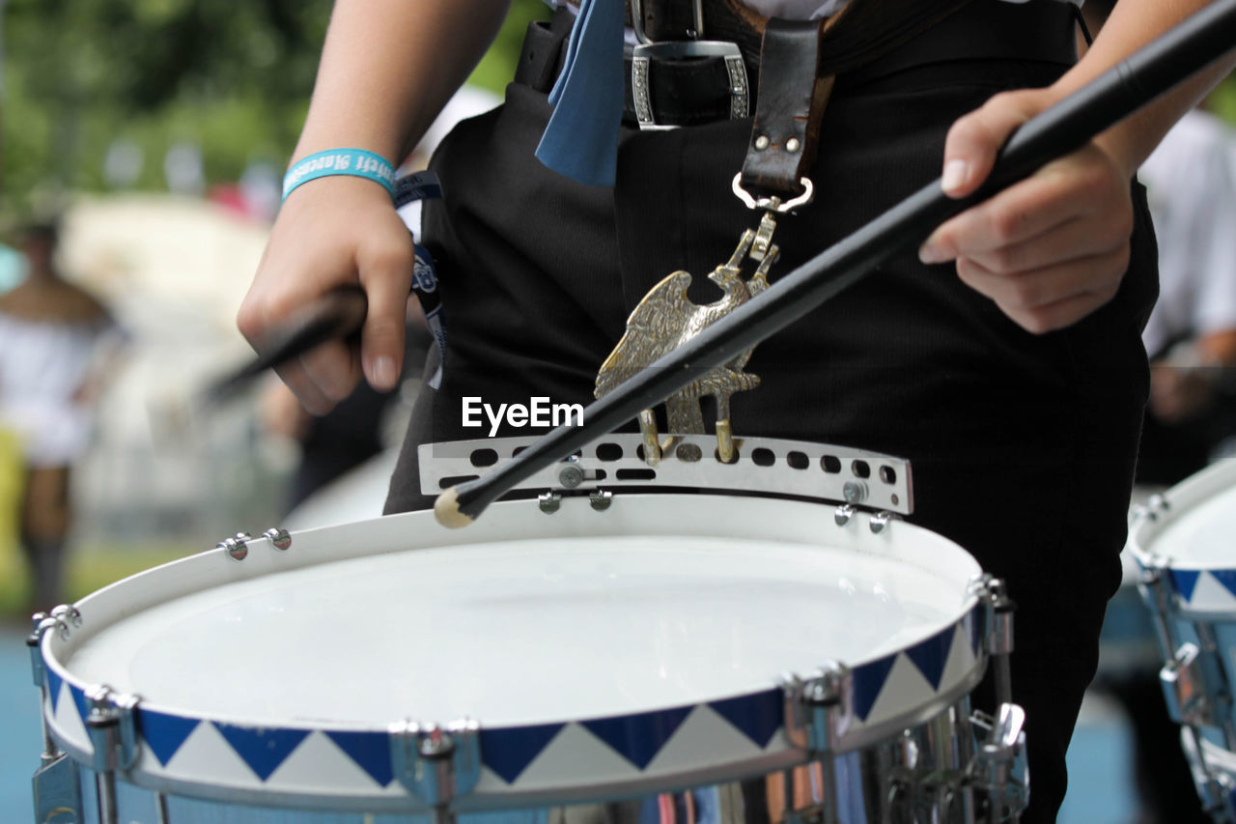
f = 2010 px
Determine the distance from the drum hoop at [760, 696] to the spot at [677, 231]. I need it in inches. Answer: 12.1 inches
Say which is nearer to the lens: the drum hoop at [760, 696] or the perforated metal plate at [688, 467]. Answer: the drum hoop
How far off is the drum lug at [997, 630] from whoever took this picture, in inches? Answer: 31.0 inches
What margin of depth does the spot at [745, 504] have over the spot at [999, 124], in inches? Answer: 8.3 inches
